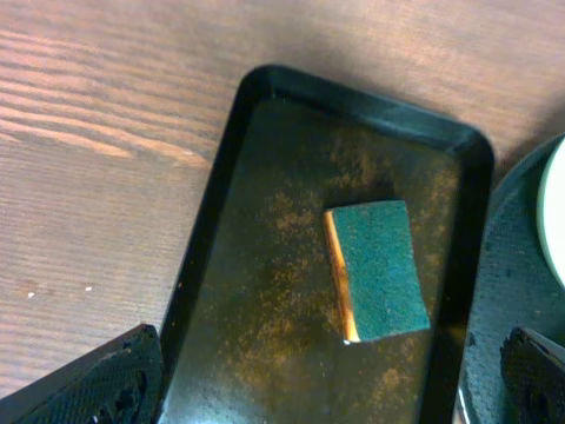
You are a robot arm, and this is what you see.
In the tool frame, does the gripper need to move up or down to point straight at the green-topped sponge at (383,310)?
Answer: Go down.
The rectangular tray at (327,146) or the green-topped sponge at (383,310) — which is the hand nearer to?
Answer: It's the green-topped sponge that's closer.
